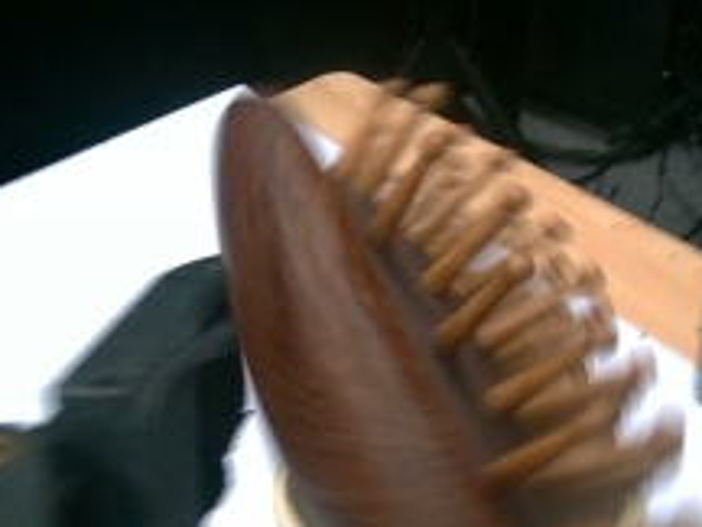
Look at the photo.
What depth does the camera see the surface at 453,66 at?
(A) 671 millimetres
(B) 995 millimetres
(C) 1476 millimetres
C
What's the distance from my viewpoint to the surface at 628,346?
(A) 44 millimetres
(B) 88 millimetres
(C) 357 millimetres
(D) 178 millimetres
C
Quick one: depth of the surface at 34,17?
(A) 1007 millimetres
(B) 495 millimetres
A
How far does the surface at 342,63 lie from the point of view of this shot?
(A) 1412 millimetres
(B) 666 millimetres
A
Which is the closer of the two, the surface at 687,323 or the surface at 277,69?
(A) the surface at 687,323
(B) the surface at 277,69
A
